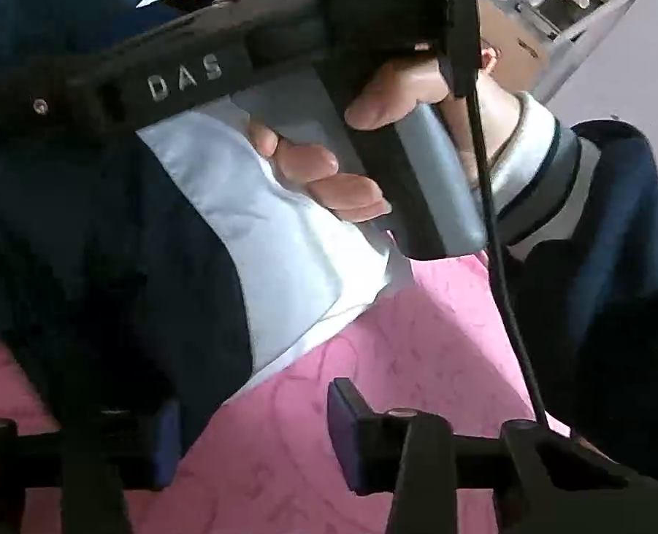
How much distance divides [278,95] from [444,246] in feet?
0.264

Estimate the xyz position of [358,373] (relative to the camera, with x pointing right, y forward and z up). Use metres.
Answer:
(0.015, 0.266, -0.052)

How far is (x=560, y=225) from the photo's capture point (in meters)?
0.240

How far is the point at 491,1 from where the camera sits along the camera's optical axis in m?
0.906

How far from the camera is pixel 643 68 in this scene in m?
0.827

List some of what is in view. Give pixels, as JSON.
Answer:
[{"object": "pale grey-white panel", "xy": [301, 254]}, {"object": "navy jacket", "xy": [31, 195]}]

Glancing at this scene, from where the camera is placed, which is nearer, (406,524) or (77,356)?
(406,524)

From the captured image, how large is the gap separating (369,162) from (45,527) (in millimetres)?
141

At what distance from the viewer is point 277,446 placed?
0.189 metres

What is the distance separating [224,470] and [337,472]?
54mm

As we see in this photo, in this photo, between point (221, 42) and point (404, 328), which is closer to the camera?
point (221, 42)

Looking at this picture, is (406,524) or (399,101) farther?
(399,101)

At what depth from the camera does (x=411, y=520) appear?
6.7 centimetres

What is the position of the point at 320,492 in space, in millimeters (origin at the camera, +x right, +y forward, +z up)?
(-2, 186, -81)

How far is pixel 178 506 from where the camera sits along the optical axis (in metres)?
0.140

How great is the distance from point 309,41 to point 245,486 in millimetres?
134

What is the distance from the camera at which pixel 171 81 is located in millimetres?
127

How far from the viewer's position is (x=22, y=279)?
14.2 centimetres
